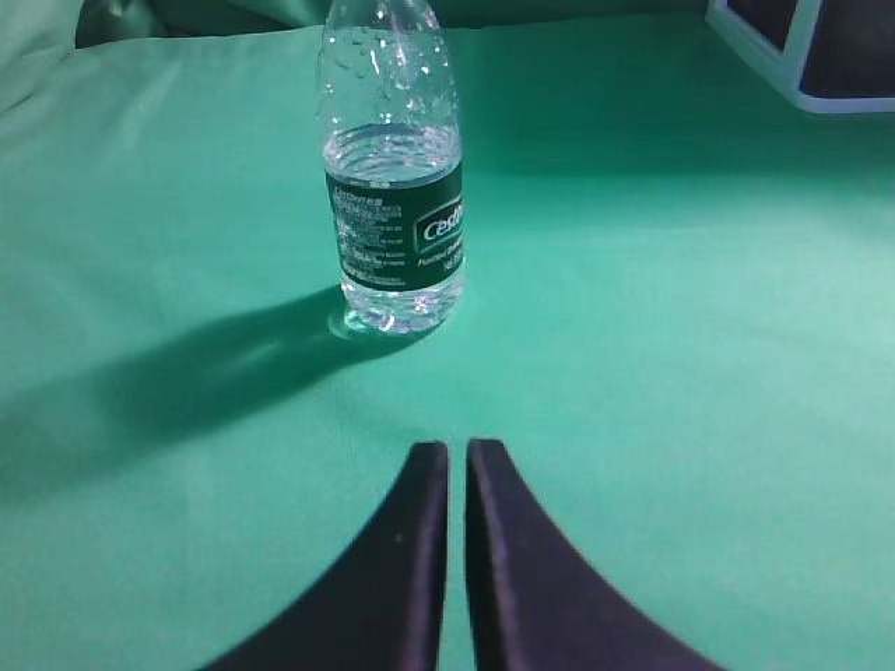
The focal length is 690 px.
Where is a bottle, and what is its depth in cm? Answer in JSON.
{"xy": [386, 90], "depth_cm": 26.3}
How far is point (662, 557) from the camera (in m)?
0.245
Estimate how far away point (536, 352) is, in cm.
32.6
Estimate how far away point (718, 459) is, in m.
0.276
